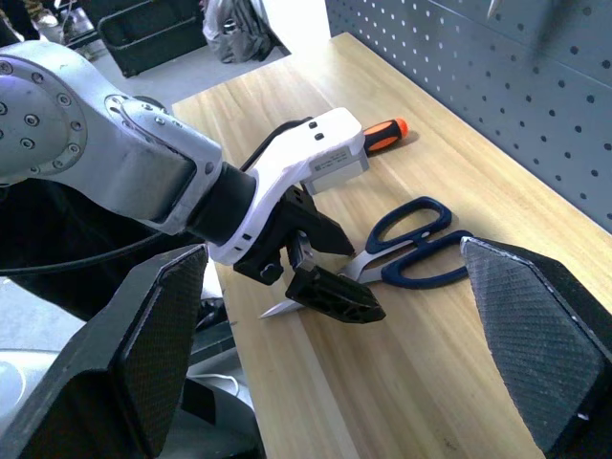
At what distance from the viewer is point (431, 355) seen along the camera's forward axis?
0.849 feet

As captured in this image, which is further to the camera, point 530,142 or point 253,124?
point 253,124

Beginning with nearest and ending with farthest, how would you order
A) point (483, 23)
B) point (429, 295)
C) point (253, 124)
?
point (429, 295)
point (483, 23)
point (253, 124)

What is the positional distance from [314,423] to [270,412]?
0.107ft

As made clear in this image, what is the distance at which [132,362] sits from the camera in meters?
0.061

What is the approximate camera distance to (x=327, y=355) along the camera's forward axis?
0.277 meters

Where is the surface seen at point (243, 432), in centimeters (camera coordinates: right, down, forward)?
(-7.3, 25.4, 46.7)

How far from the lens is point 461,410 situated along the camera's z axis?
233 millimetres

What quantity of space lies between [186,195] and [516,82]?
299 millimetres

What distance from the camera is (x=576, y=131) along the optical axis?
288mm

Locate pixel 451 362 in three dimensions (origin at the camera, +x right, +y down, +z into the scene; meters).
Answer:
(0.101, 0.090, 0.253)

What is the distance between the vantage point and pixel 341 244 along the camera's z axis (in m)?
0.298

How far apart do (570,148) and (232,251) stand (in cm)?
27.6

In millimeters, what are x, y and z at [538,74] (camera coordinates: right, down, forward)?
(191, -125, 302)

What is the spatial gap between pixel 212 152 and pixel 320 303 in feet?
0.401

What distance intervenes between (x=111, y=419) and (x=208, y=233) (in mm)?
184

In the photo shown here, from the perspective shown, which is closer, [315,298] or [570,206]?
[315,298]

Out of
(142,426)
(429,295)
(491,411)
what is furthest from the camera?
(429,295)

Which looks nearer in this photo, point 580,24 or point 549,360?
point 549,360

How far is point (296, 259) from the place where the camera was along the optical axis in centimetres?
25.1

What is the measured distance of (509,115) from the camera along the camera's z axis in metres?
0.349

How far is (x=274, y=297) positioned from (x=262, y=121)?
266 millimetres

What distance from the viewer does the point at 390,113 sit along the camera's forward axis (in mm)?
435
